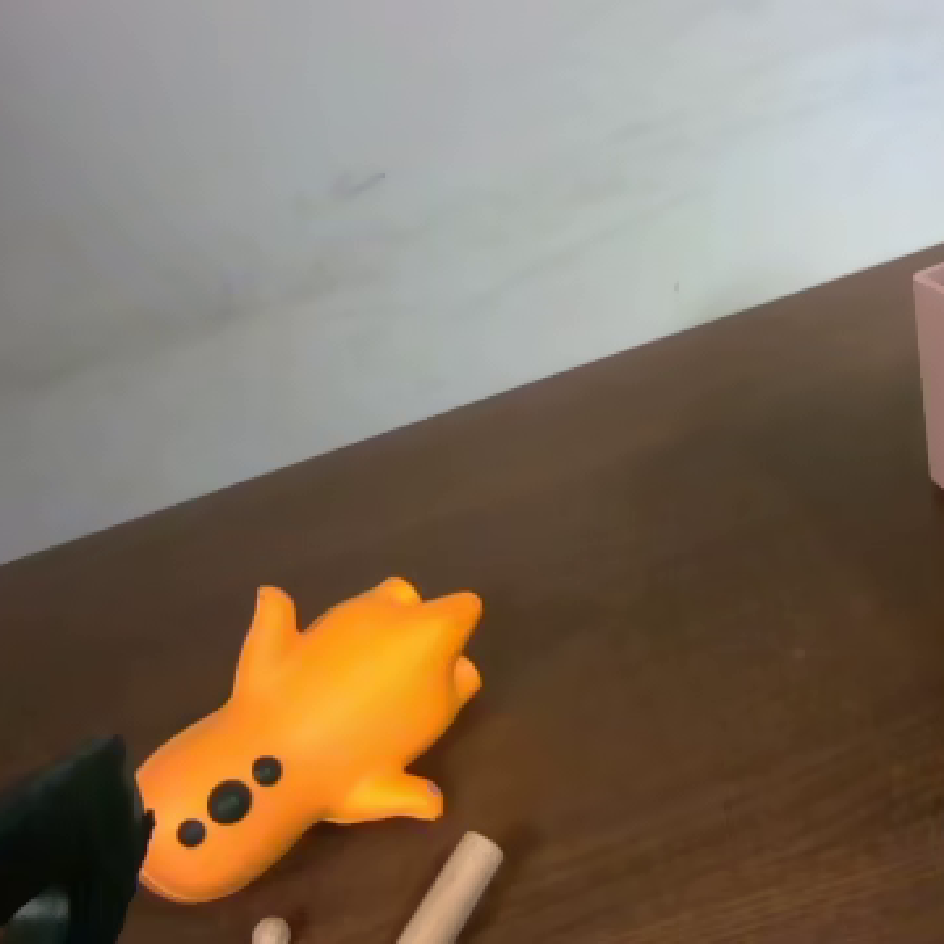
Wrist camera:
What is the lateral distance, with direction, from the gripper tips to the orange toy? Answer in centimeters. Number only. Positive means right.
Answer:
-7.3
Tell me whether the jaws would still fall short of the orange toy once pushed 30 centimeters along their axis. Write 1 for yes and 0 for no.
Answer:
0
